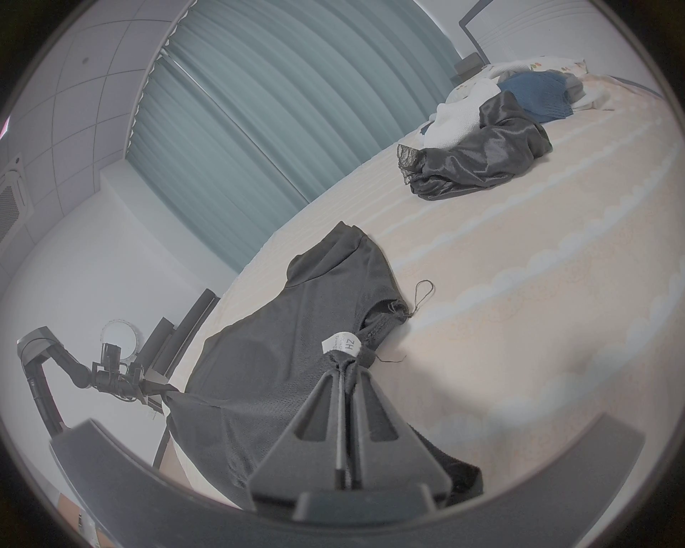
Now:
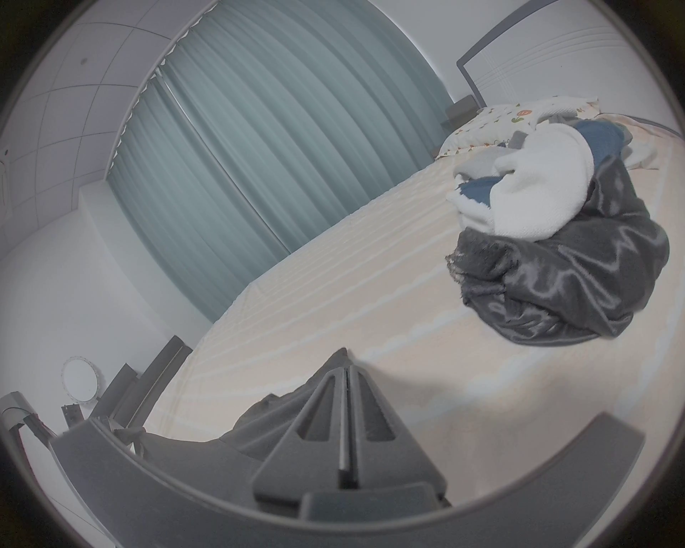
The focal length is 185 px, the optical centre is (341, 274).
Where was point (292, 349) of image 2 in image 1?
[313, 245]
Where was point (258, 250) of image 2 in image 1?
[280, 204]
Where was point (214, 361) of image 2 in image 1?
[251, 282]
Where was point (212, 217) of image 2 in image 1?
[236, 176]
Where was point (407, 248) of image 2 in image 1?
[394, 176]
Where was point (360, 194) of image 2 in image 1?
[372, 146]
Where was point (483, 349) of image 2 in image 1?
[415, 206]
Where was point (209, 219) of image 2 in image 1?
[233, 179]
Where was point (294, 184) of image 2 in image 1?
[311, 140]
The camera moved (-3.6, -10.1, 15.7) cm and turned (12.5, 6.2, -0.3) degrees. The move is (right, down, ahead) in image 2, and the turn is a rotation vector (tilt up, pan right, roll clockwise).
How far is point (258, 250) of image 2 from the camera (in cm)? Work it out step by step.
Match in image 1: (280, 204)
Lens distortion: small
Without the rotation = (280, 204) rotated by (-12.5, -6.2, 0.3) degrees = (261, 245)
Disparity in y = 245 − 250 = -5 px, too small to triangulate
Depth ≈ 151.7 cm
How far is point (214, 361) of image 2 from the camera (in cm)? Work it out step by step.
Match in image 1: (251, 282)
Lens distortion: too large to triangulate
Depth ≈ 49.6 cm
